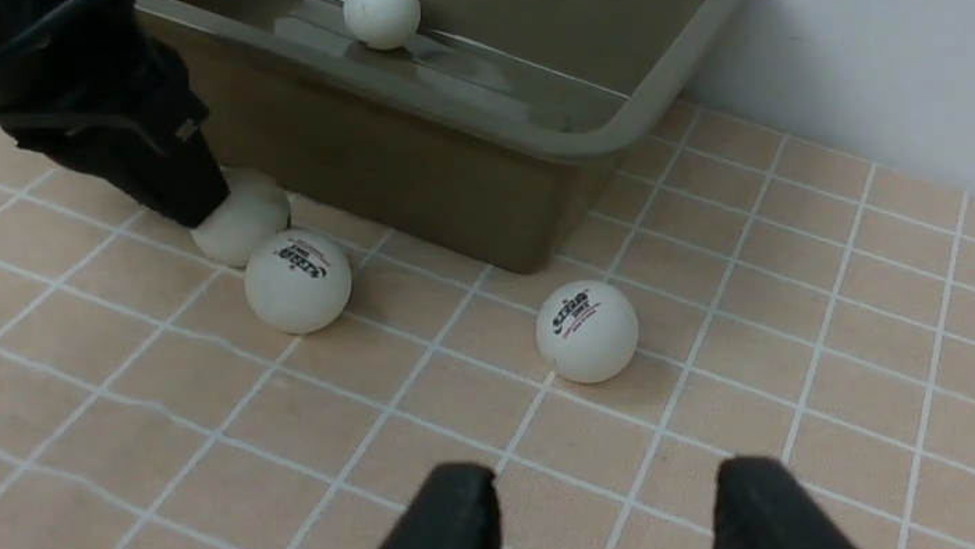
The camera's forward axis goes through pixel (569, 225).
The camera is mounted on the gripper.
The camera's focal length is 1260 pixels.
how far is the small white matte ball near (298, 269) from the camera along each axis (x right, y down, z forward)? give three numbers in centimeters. (-10.2, 1.7, 47.3)
